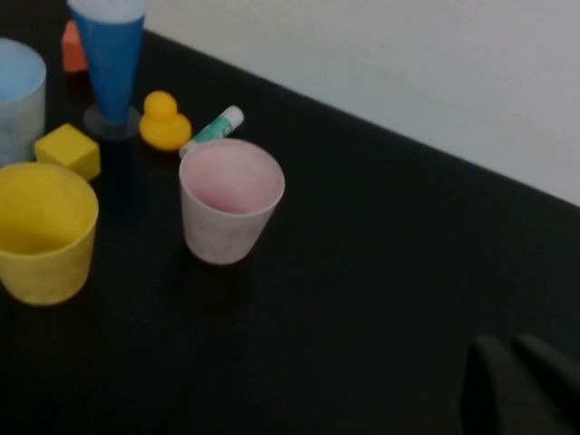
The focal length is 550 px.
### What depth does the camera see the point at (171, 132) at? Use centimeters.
55.5cm

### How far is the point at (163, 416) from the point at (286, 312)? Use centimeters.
13.4cm

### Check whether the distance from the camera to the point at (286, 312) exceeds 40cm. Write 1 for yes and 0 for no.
1

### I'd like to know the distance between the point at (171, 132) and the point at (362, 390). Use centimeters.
30.8cm

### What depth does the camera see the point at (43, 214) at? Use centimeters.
42.6cm

